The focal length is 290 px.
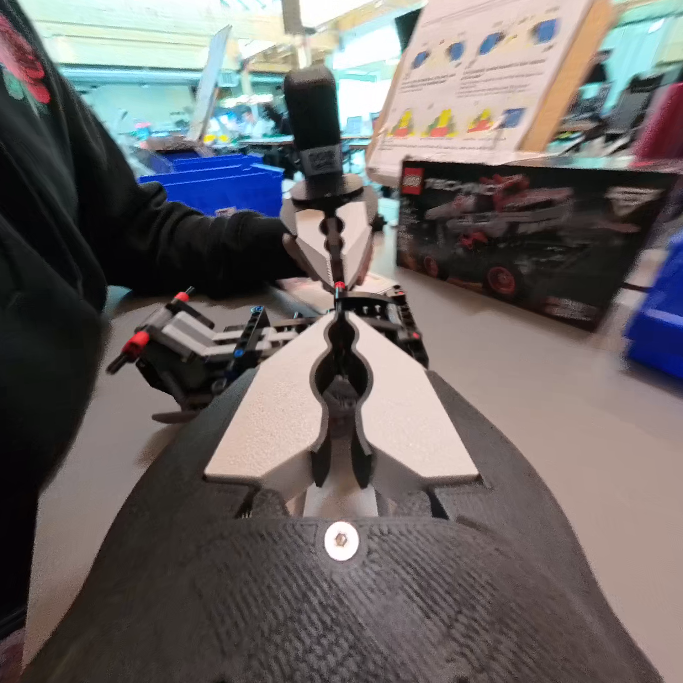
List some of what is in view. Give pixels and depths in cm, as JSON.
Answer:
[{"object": "instruction board", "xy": [480, 81], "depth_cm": 41.6}, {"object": "blue bin", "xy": [657, 314], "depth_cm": 22.0}, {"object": "dark lego box", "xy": [517, 236], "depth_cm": 30.2}]

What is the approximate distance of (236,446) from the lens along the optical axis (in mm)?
70

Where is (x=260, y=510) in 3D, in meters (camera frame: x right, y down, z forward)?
(-0.016, 0.034, 0.057)

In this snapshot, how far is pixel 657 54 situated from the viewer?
381.9 centimetres

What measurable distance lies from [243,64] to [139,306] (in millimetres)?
6471

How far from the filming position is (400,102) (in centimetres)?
52.6

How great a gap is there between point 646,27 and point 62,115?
6845 mm

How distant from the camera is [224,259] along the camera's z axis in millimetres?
359

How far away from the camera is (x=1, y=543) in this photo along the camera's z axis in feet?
0.556

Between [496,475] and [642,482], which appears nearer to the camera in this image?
[496,475]

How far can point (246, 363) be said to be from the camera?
162 mm

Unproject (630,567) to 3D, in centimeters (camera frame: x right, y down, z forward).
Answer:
(14.1, 11.0, 13.9)

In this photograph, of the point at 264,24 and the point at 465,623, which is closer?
the point at 465,623

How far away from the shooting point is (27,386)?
191mm

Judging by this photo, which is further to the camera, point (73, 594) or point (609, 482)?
point (609, 482)

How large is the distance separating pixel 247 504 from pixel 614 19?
563mm

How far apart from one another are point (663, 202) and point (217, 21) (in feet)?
22.058

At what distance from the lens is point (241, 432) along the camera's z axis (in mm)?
73
